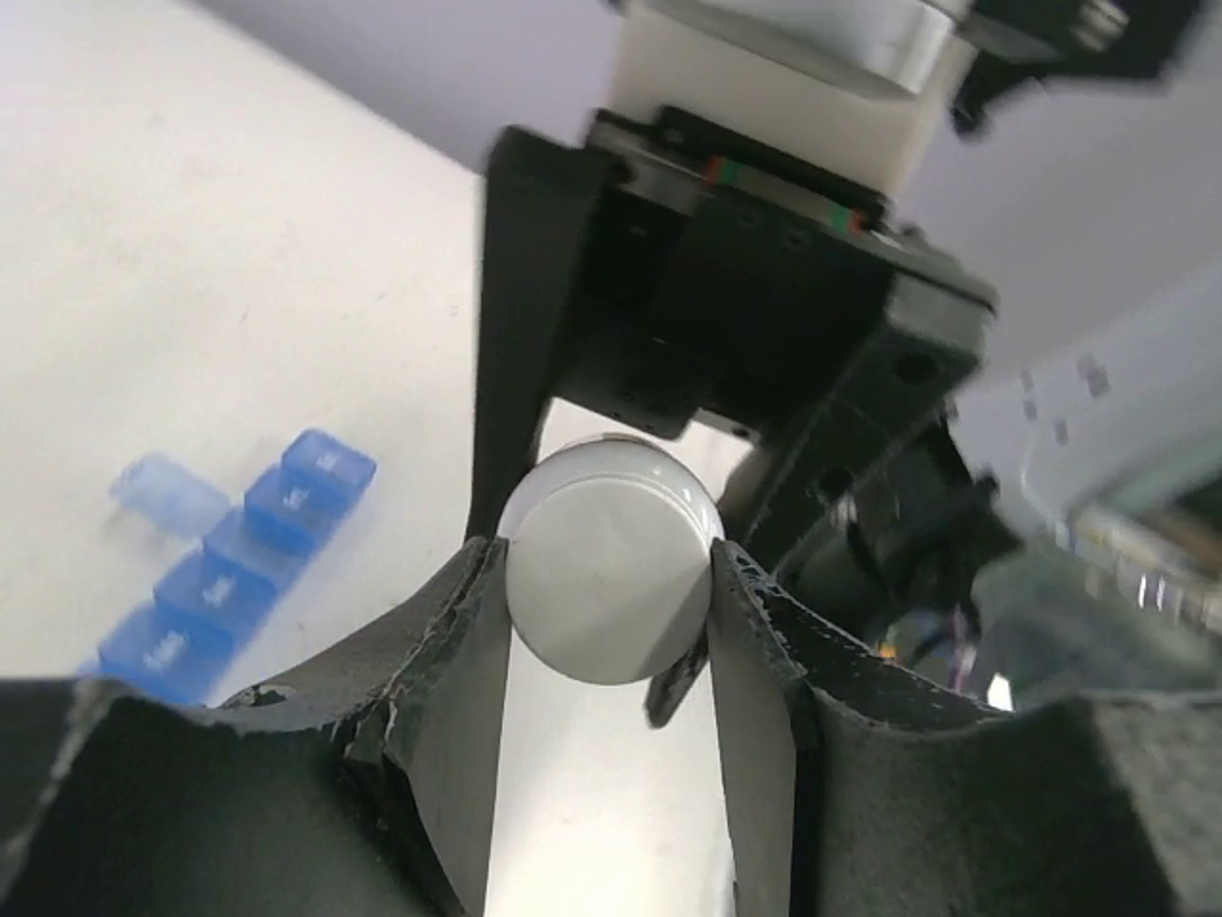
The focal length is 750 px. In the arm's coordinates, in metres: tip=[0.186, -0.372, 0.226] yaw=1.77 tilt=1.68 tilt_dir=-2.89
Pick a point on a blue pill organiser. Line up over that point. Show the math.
Blue pill organiser: pixel (176, 644)
Spot straight below the gripper: (612, 556)
Error right in the picture: about -0.097 m
Error up in the picture: about 0.057 m, ignoring height (the point only appears below the landing spot because of the viewpoint)
Picture right, in the arm's axes = (cos(yaw), sin(yaw)) = (cos(1.77), sin(1.77)) = (-0.198, 0.980)
Picture up, in the arm's axes = (-sin(yaw), cos(yaw)) = (-0.980, -0.198)
Move = error right * picture right + error up * picture up = -0.097 * (-0.198, 0.980) + 0.057 * (-0.980, -0.198) = (-0.037, -0.106) m
Target = tip + move = (0.186, -0.372) + (-0.037, -0.106) = (0.149, -0.478) m
Distance to move = sqrt((-0.037)^2 + (-0.106)^2) = 0.112 m
Lined up before the move (within 0.02 m)? 0.112 >= 0.02, so no
